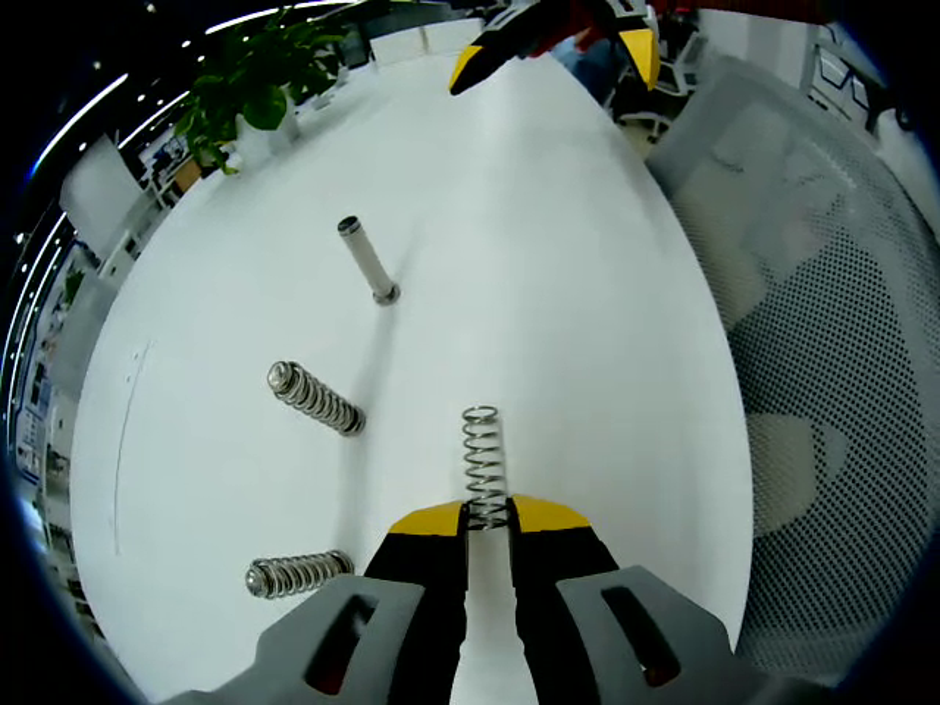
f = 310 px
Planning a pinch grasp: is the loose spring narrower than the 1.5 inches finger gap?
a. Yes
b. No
a.
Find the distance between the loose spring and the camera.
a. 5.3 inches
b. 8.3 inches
a.
